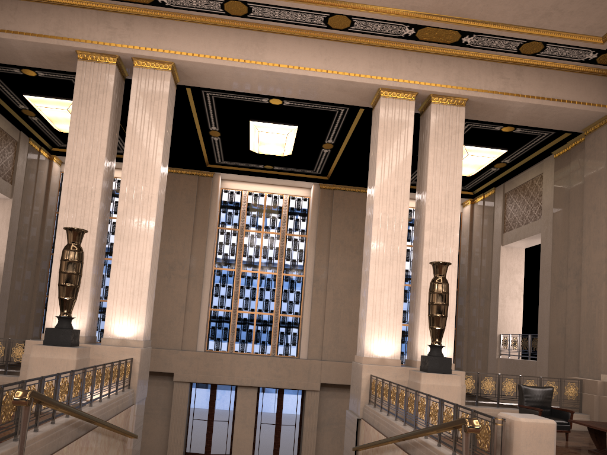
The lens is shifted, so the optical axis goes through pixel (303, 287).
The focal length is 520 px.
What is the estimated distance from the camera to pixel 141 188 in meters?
9.66

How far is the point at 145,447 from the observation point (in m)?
16.0

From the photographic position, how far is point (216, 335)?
55.1ft

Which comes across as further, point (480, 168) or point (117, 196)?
point (117, 196)

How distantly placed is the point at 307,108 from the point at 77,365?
24.3ft

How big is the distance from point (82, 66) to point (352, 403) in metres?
8.16

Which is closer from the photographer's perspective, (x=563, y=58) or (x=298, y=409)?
(x=563, y=58)

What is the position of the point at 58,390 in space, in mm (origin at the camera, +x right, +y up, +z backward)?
(-2622, -1106, -5587)

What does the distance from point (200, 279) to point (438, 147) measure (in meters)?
8.76

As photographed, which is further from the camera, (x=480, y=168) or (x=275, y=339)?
(x=275, y=339)

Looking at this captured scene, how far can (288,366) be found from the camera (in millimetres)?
15968

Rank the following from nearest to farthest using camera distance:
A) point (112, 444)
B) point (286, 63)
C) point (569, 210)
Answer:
point (112, 444), point (286, 63), point (569, 210)

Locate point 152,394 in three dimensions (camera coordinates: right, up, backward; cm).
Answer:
(-465, -330, -1611)

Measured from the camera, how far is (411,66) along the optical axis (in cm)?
1022

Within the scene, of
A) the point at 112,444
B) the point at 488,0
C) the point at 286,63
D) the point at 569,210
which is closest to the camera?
the point at 112,444

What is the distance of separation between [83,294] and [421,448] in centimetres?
647

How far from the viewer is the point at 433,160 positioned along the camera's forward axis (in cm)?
1028

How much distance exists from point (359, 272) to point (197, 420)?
6846 mm

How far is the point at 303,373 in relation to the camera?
1600cm

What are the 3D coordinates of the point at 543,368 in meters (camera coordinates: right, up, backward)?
(5.77, -1.96, -12.54)

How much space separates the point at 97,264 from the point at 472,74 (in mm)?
8130

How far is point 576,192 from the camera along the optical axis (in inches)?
463

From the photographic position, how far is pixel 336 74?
10051 mm
